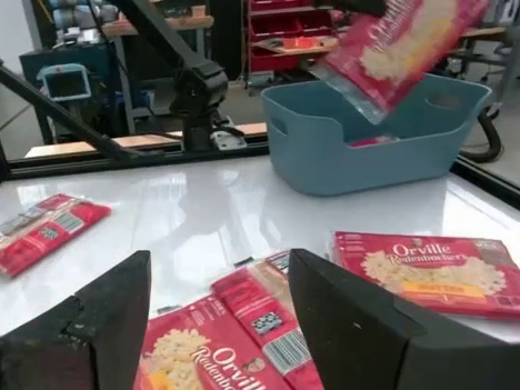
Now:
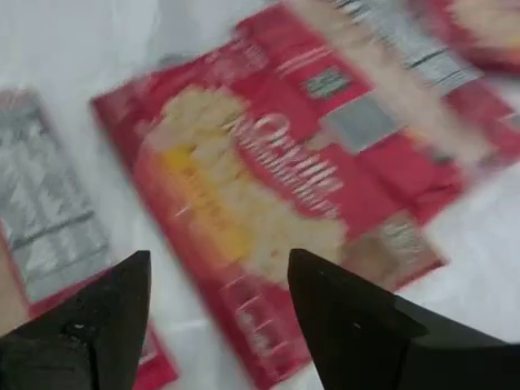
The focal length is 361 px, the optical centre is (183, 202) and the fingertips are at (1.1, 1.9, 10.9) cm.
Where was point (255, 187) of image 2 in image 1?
out of view
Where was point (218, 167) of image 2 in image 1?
[184, 384]
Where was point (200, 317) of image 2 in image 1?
out of view
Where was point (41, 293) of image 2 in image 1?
out of view
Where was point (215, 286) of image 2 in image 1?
out of view
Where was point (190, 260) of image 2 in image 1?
out of view
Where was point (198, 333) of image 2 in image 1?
out of view
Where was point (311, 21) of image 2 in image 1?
[262, 280]
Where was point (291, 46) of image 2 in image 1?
[244, 298]
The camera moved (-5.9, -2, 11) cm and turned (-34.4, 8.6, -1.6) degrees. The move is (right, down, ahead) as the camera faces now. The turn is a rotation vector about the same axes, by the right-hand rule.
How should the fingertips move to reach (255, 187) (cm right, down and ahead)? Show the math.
In image 1: out of view, so can't triangulate
Estimated depth ≈ 16.8 cm
Right of the camera = (x - centre x) · depth / focal length = (255 - 183) · 16.8 / 361 = 3.4 cm
Down from the camera = (y - centre y) · depth / focal length = (187 - 202) · 16.8 / 361 = -0.7 cm
From the fingertips = (right, down, depth) - fingertips = (3.4, -0.7, 16.8) - (1.1, 1.9, 10.9) = (2.3, -2.6, 5.9) cm
Would closing now pinch that exact spot? no
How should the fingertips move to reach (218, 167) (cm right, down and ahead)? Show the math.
In image 1: (184, 384)
Lens distortion: small
With the camera's turn undone = (184, 384) rotated by (34.4, -8.6, 1.6) degrees = (129, 153)
Disparity in x = 129 - 218 = -89 px
Pixels from centre = 129 - 183 = -54 px
Depth = (focal length · move right - pixels from centre · move ahead) / disparity = (361 · (-5.9) - (-54) · 11) / (-89) = (-2129.9 - (-594)) / (-89) = -1535.9 / (-89) = 17.3 cm
Right of the camera = (x - centre x) · depth / focal length = (218 - 183) · 17.3 / 361 = 1.7 cm
Down from the camera = (y - centre y) · depth / focal length = (167 - 202) · 17.3 / 361 = -1.7 cm
From the fingertips = (right, down, depth) - fingertips = (1.7, -1.7, 17.3) - (1.1, 1.9, 10.9) = (0.6, -3.6, 6.4) cm
Would closing now pinch that exact spot? no
